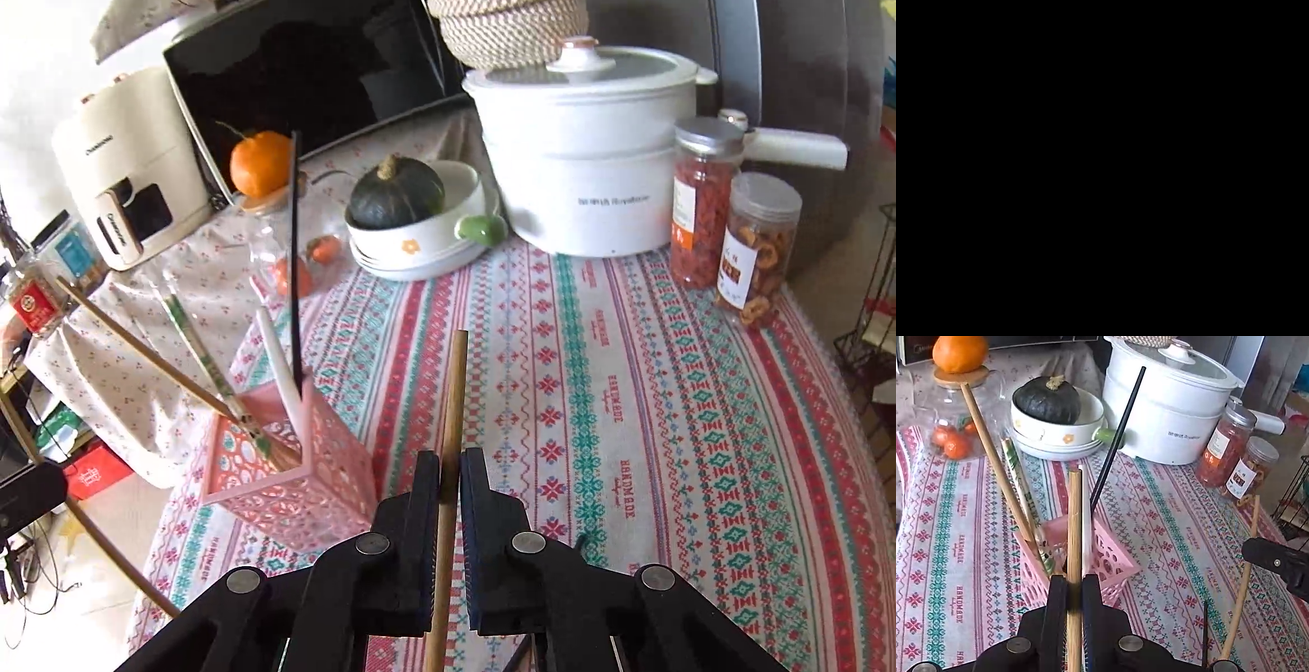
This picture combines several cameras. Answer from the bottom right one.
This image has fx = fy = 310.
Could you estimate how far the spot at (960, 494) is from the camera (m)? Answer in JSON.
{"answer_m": 0.387}
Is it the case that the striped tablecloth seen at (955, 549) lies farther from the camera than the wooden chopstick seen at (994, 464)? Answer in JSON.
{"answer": true}
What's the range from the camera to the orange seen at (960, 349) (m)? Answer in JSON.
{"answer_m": 0.347}
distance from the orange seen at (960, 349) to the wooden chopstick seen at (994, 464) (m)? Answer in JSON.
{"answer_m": 0.279}
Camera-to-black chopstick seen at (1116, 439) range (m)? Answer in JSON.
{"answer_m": 0.263}
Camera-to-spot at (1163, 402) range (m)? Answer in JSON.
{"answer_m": 0.449}
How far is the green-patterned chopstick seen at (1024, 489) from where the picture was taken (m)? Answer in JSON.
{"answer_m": 0.232}
